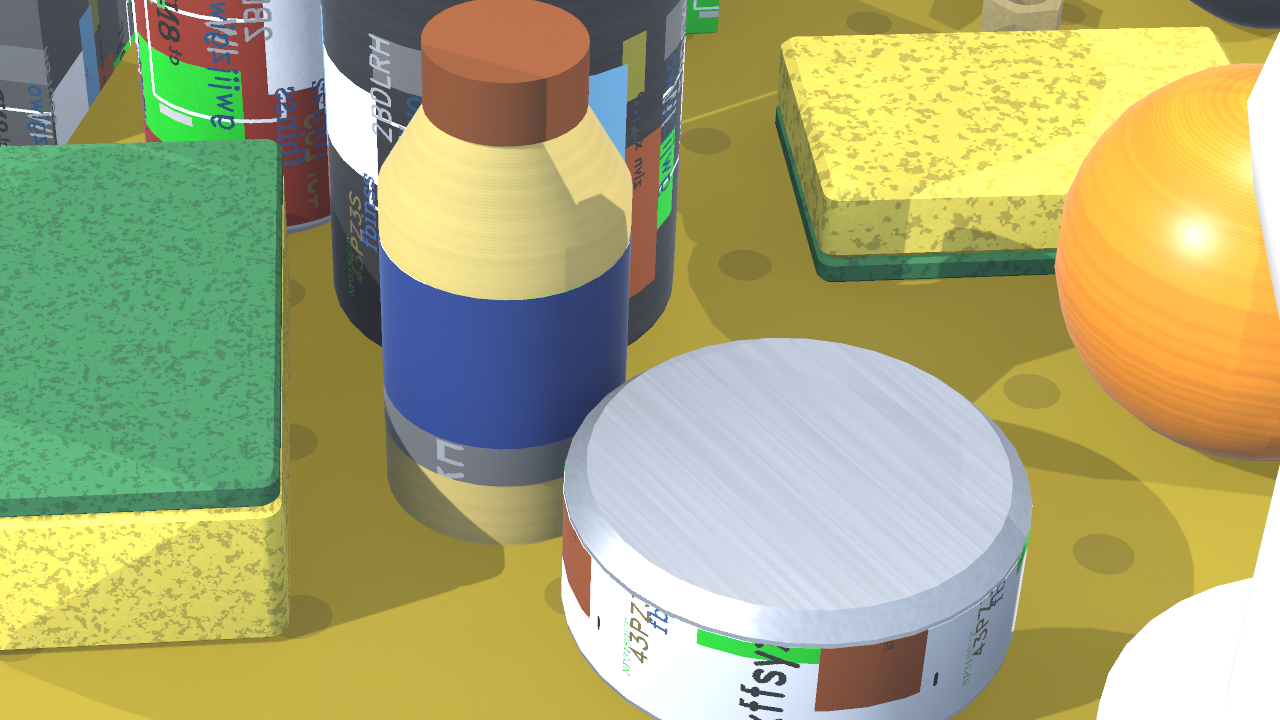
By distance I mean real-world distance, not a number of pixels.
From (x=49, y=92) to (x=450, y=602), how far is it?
180mm

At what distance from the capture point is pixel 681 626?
0.438 meters

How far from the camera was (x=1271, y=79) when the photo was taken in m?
0.377

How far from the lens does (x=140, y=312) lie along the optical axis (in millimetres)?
488

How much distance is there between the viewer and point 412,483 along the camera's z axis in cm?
49.6

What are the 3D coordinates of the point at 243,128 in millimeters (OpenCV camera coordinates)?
(-86, -50, 555)

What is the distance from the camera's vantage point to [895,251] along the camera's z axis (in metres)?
0.565

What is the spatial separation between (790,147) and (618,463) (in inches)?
6.37

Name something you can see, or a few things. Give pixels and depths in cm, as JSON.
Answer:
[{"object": "can", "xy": [792, 537], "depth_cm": 44.8}]

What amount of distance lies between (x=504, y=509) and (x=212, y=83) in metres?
0.124

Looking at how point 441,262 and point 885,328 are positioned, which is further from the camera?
point 885,328

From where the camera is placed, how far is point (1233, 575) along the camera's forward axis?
19.54 inches

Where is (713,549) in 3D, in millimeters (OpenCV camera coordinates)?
(13, 33, 444)

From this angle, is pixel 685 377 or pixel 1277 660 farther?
pixel 685 377

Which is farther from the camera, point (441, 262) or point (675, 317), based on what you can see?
point (675, 317)

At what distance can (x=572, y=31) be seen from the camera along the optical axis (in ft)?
1.503

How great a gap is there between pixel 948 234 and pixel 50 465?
21.1 cm

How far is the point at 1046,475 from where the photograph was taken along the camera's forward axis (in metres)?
0.519
